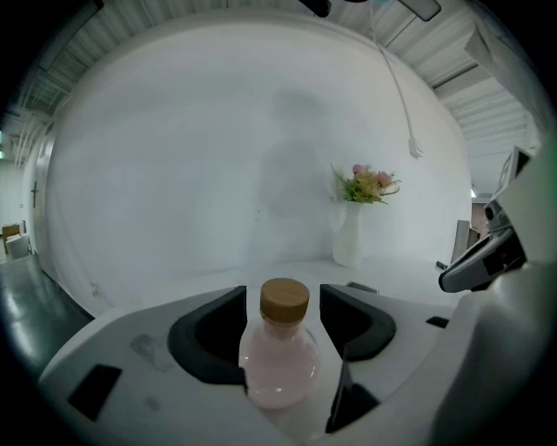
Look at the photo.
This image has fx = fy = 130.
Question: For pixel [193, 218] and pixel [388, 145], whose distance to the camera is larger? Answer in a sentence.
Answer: Pixel [388, 145] is the farther one.

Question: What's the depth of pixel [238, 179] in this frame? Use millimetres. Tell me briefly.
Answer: 369 mm from the camera.

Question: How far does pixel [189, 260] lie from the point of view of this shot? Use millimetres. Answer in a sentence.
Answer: I'd estimate 366 mm.

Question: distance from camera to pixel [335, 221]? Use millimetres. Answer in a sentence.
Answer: I'd estimate 427 mm.

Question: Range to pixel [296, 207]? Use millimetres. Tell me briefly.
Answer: About 402 mm from the camera.

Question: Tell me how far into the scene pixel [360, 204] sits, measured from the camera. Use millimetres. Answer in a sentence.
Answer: I'd estimate 348 mm.

